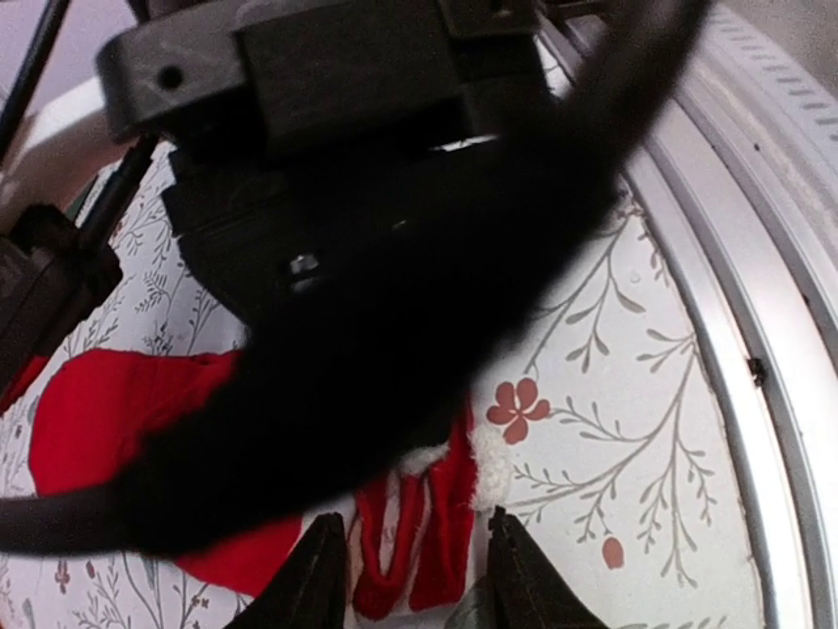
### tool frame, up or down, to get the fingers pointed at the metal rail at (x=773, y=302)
In the gripper's own frame, the vertical direction toward the metal rail at (x=773, y=302) is up.

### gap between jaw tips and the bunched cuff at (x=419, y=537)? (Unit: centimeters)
It's 1.5 centimeters.

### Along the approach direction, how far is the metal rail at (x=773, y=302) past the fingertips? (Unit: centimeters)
Approximately 3.7 centimeters.

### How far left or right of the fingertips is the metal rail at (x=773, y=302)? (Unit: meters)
For the metal rail at (x=773, y=302): 0.111 meters to the right.

